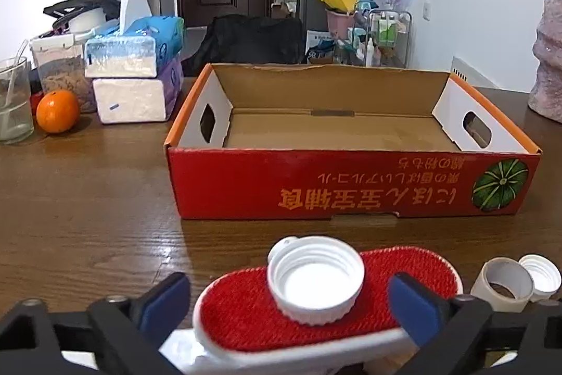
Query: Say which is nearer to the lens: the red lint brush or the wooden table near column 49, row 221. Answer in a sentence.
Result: The red lint brush is in front.
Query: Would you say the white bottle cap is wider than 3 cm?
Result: yes
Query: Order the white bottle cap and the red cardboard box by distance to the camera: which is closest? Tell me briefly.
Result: Looks like the white bottle cap.
